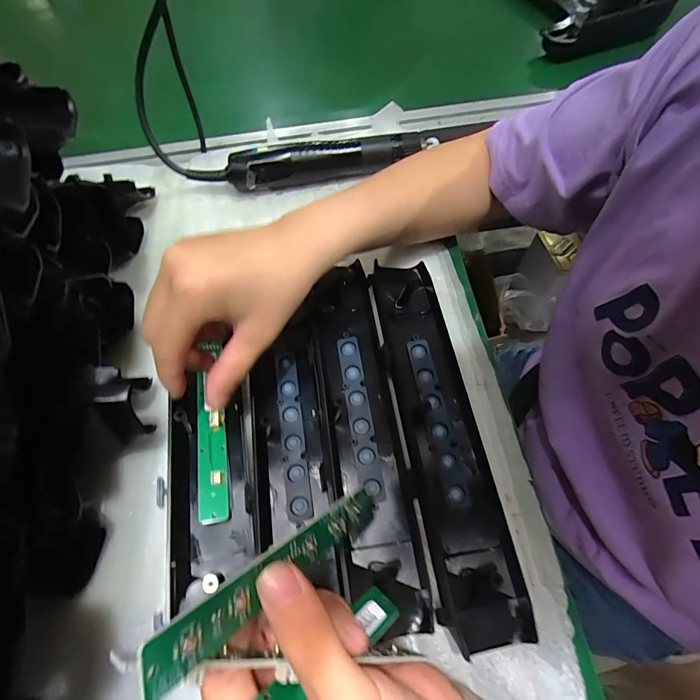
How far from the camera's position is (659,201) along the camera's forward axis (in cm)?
22.7

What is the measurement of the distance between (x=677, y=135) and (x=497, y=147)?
126 millimetres

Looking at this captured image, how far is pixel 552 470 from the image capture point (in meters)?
0.389

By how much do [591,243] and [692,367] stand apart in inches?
4.48

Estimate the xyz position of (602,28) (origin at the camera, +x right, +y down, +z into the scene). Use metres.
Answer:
(0.312, -0.398, 0.477)

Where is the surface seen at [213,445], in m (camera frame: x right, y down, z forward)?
(-0.099, 0.069, 0.278)

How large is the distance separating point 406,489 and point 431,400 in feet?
0.222

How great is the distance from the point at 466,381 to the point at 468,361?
1.8 cm

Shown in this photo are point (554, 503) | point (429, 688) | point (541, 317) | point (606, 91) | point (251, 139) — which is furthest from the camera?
point (541, 317)

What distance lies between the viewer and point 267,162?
1.257ft

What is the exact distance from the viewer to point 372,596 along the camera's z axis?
0.222 metres

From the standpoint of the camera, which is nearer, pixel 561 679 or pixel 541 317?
pixel 561 679

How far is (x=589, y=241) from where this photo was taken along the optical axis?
0.936 ft

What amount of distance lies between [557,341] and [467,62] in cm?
88.3

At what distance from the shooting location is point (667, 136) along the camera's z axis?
21.7cm

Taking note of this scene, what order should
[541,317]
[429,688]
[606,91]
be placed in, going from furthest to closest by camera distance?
[541,317] > [606,91] > [429,688]

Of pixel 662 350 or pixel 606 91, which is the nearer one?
pixel 662 350

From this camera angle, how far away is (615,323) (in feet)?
0.839

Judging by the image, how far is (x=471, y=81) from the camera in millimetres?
963

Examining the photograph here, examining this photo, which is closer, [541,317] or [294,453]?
[294,453]

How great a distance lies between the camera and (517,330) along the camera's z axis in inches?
45.37

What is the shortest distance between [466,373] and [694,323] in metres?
0.140

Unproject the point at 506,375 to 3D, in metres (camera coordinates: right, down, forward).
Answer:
(0.200, 0.032, 0.492)
